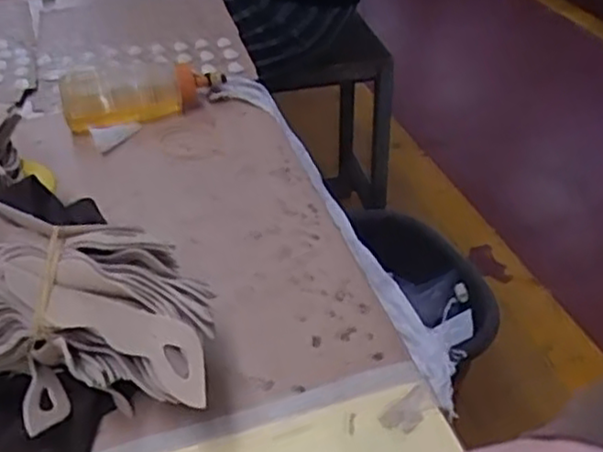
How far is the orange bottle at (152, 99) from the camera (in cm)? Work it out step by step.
Opposite edges: (61, 106), (225, 76)
Physical size ≈ 14.7 cm
Apparent size = √((225 - 61)² + (106 - 76)²) = 167 px
Focal length ≈ 710 px
Distance from the camera = focal length · physical size / apparent size = 710 · 14.7 / 167 = 62.5 cm
